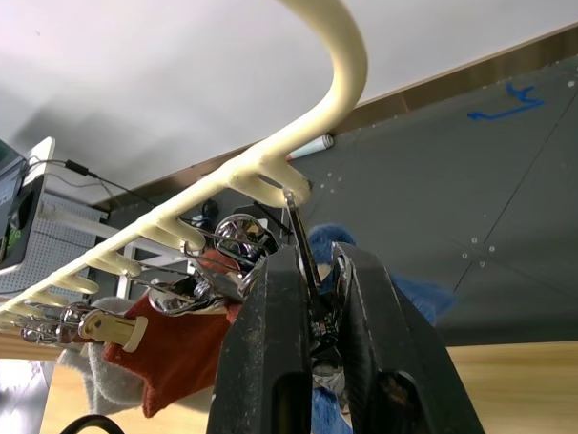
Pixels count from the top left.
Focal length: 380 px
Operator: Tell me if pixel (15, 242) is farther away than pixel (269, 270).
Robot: Yes.
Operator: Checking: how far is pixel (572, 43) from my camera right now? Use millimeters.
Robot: Its depth is about 854 mm.
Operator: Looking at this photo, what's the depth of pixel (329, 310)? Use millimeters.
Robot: It's 86 mm away.
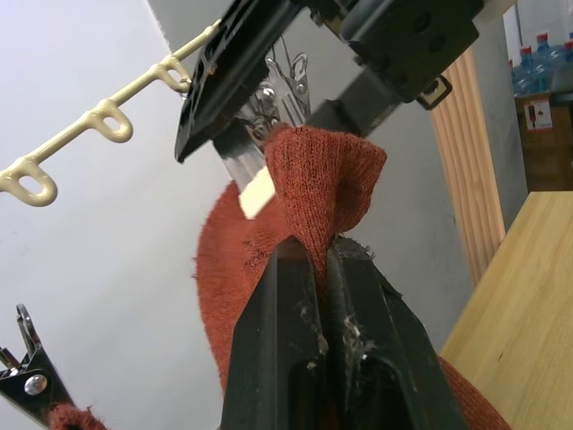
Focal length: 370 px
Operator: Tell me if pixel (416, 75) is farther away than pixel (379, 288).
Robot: Yes.
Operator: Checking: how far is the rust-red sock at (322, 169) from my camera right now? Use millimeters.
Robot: Its depth is about 86 mm.
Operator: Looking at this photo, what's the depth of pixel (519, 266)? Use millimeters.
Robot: It's 336 mm away.
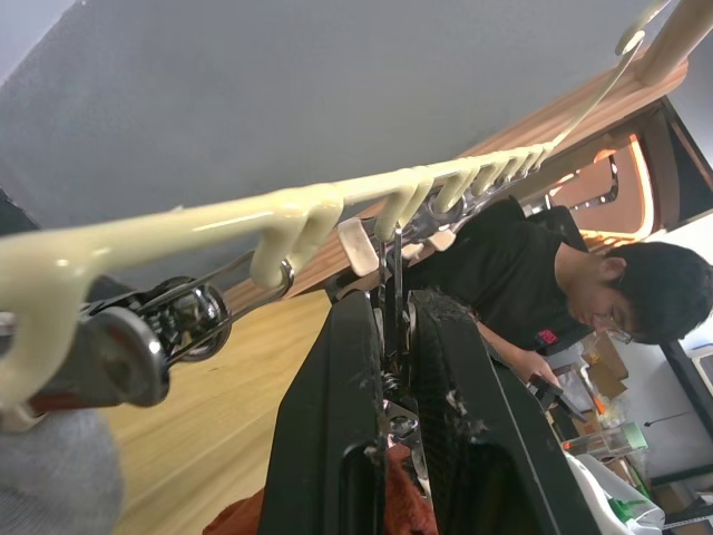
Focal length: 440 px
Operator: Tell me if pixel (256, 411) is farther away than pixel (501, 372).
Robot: Yes.
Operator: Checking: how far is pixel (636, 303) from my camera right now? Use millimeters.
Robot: Its depth is about 906 mm.
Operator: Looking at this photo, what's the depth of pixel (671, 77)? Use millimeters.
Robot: It's 368 mm away.
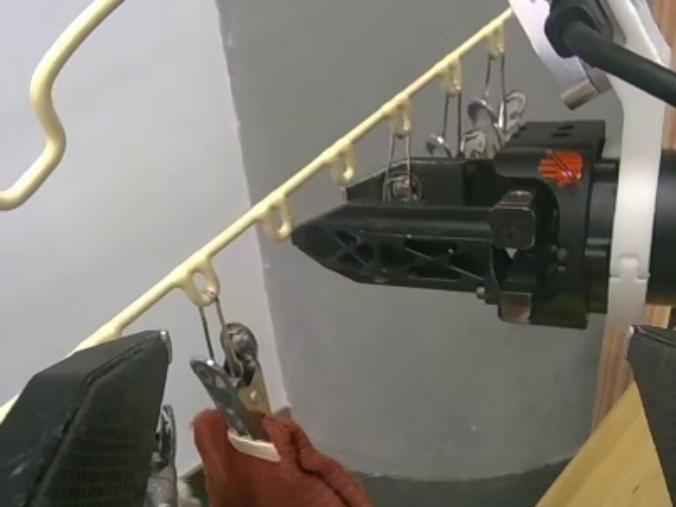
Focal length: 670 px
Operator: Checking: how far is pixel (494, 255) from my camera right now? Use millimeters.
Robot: Its depth is about 183 mm.
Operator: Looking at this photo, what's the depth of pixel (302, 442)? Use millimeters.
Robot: It's 185 mm away.
